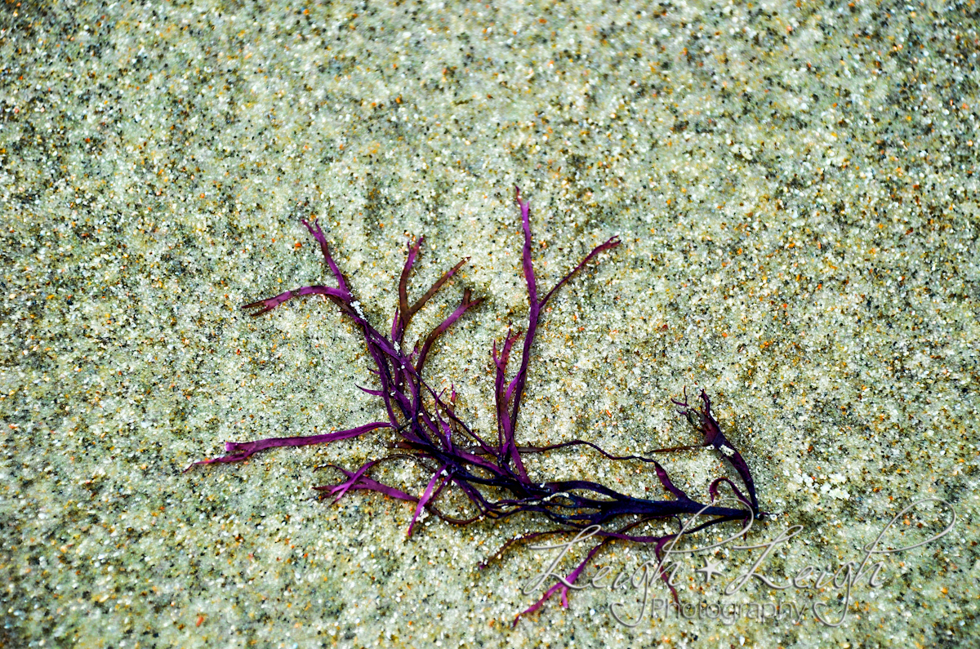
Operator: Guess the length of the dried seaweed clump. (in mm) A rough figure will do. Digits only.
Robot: 105
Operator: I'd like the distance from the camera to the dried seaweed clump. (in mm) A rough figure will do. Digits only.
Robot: 132
